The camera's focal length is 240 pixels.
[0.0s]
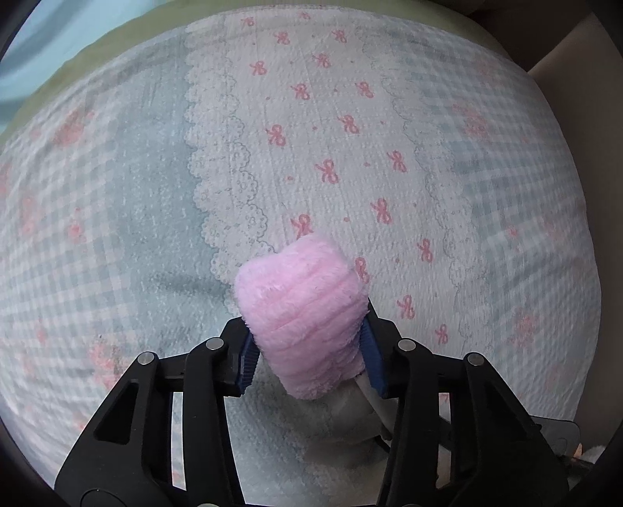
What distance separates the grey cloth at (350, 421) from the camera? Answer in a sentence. The grey cloth at (350, 421) appears at a camera distance of 124 mm.
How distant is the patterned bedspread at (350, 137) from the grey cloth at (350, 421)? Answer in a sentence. A string stretched from the grey cloth at (350, 421) to the patterned bedspread at (350, 137) would measure 187 mm.
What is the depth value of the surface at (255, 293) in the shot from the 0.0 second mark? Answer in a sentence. The surface at (255, 293) in the shot from the 0.0 second mark is at a depth of 90 mm.
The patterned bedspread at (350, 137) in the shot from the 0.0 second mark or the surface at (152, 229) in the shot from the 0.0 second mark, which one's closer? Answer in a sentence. Of the two, the surface at (152, 229) in the shot from the 0.0 second mark and the patterned bedspread at (350, 137) in the shot from the 0.0 second mark, the one nearest the camera is the surface at (152, 229) in the shot from the 0.0 second mark.
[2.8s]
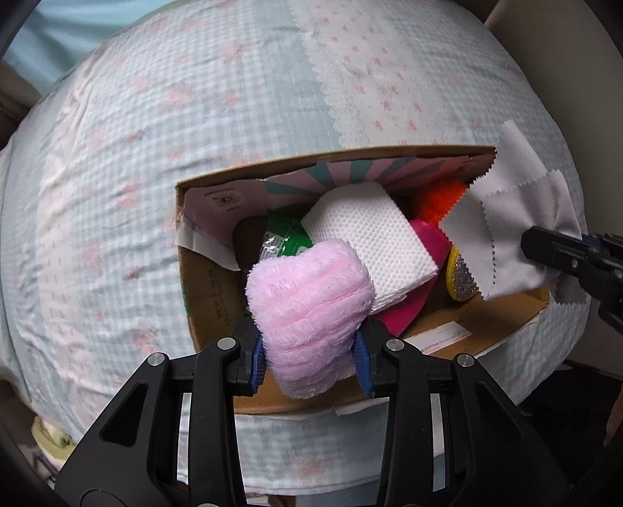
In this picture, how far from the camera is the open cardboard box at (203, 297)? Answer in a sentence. The open cardboard box at (203, 297) has a depth from the camera of 162 mm.
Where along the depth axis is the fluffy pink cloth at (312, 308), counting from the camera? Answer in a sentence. Seen from the camera, the fluffy pink cloth at (312, 308) lies at a depth of 84 mm.
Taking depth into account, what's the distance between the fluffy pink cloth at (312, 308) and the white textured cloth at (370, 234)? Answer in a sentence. The 3D distance between the fluffy pink cloth at (312, 308) and the white textured cloth at (370, 234) comes to 112 mm.
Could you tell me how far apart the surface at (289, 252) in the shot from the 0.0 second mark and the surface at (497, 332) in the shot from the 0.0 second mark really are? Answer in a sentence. Taking depth into account, the surface at (289, 252) in the shot from the 0.0 second mark and the surface at (497, 332) in the shot from the 0.0 second mark are 188 mm apart.
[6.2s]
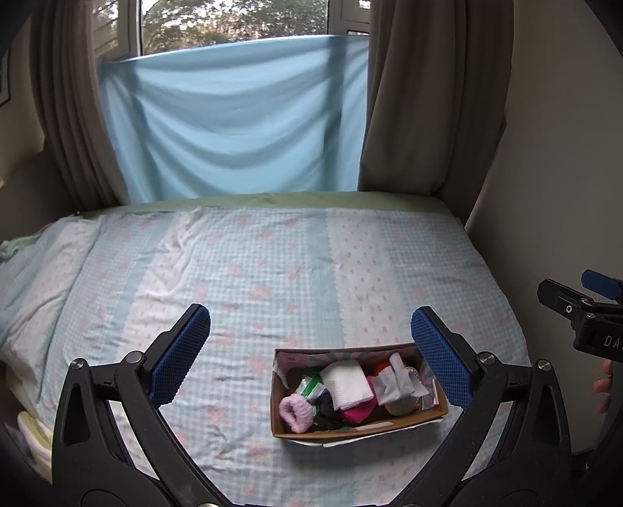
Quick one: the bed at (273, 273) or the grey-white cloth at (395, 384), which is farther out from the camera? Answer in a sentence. Of the pair the grey-white cloth at (395, 384) and the bed at (273, 273), the one farther out is the bed.
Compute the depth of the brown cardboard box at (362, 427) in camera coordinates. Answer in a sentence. The distance between the lens and the brown cardboard box at (362, 427) is 328 mm.
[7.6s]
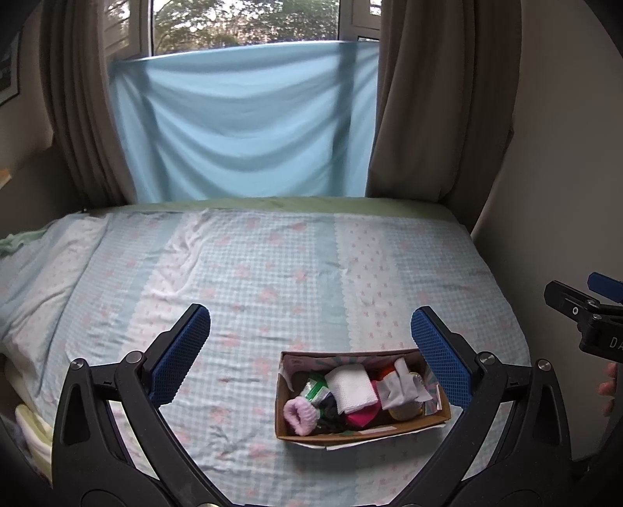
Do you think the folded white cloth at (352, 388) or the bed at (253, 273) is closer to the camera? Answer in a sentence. When the folded white cloth at (352, 388) and the bed at (253, 273) are compared by distance to the camera, the closer is the folded white cloth.
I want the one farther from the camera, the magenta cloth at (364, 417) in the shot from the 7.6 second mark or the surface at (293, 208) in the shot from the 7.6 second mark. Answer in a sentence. Of the magenta cloth at (364, 417) in the shot from the 7.6 second mark and the surface at (293, 208) in the shot from the 7.6 second mark, the more remote from the camera is the surface at (293, 208) in the shot from the 7.6 second mark.
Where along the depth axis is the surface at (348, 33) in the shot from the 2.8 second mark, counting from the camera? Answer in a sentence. The distance from the camera to the surface at (348, 33) in the shot from the 2.8 second mark is 286 mm.
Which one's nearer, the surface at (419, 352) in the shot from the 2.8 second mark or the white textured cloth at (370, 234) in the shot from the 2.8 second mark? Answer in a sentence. The nearer to the camera, of the surface at (419, 352) in the shot from the 2.8 second mark and the white textured cloth at (370, 234) in the shot from the 2.8 second mark, is the surface at (419, 352) in the shot from the 2.8 second mark.
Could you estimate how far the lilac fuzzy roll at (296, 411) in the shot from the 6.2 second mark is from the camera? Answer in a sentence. The estimated depth of the lilac fuzzy roll at (296, 411) in the shot from the 6.2 second mark from the camera is 340 mm.
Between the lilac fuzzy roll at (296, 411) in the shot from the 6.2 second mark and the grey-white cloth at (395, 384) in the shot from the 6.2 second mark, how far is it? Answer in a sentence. In the real scene, the grey-white cloth at (395, 384) in the shot from the 6.2 second mark and the lilac fuzzy roll at (296, 411) in the shot from the 6.2 second mark are separated by 191 mm, point to point.
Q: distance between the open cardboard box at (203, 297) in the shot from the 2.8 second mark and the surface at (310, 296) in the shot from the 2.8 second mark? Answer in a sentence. Measured point to point, the open cardboard box at (203, 297) in the shot from the 2.8 second mark and the surface at (310, 296) in the shot from the 2.8 second mark are 113 mm apart.
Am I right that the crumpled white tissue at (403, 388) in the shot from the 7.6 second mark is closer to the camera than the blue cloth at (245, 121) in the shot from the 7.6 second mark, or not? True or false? True
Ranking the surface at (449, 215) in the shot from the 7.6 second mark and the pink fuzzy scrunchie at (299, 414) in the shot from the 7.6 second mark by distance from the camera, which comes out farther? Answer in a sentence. Of the surface at (449, 215) in the shot from the 7.6 second mark and the pink fuzzy scrunchie at (299, 414) in the shot from the 7.6 second mark, the more distant from the viewpoint is the surface at (449, 215) in the shot from the 7.6 second mark.
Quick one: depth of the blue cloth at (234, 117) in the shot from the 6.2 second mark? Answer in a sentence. In camera coordinates, the blue cloth at (234, 117) in the shot from the 6.2 second mark has a depth of 911 mm.
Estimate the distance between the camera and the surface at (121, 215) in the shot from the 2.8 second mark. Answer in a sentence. The distance between the lens and the surface at (121, 215) in the shot from the 2.8 second mark is 245 mm.
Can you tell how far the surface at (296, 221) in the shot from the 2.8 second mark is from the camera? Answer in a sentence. The distance between the lens and the surface at (296, 221) in the shot from the 2.8 second mark is 218 mm.
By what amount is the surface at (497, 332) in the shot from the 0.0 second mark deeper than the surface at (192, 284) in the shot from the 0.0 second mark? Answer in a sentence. Subtracting the depth of the surface at (192, 284) in the shot from the 0.0 second mark from that of the surface at (497, 332) in the shot from the 0.0 second mark gives 25 mm.
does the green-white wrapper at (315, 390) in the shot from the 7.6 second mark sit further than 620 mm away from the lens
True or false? False
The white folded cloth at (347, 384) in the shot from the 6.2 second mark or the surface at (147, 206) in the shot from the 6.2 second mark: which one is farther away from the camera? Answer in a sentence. Out of the white folded cloth at (347, 384) in the shot from the 6.2 second mark and the surface at (147, 206) in the shot from the 6.2 second mark, the one further from the camera is the surface at (147, 206) in the shot from the 6.2 second mark.
